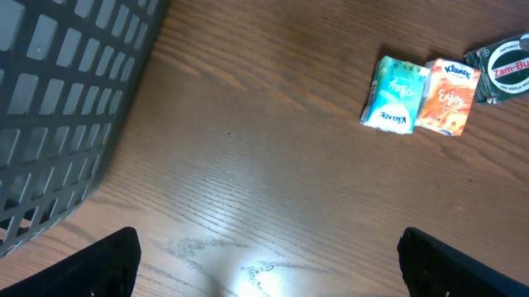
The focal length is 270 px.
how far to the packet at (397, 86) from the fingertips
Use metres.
0.253
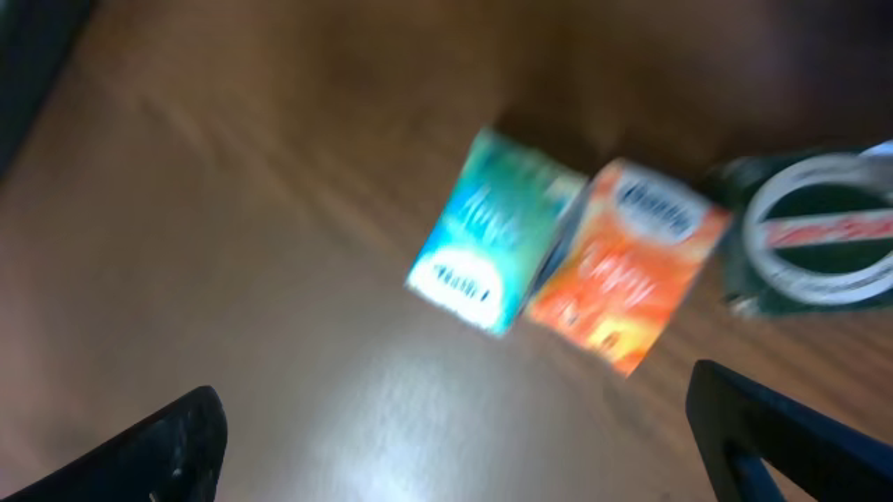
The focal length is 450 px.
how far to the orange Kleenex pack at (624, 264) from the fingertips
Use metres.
0.111
